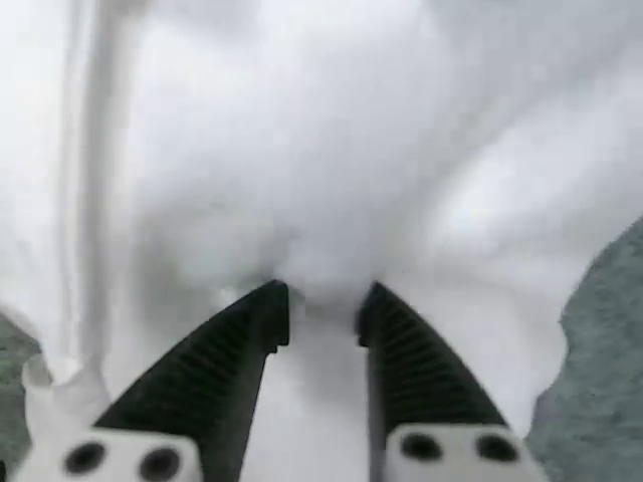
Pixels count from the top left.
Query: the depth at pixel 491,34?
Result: approximately 11.1 cm
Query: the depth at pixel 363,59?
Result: approximately 11.3 cm
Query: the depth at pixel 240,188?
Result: approximately 12.9 cm
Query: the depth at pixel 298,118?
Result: approximately 12.0 cm
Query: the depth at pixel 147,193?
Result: approximately 13.0 cm
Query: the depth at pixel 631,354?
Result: approximately 16.6 cm
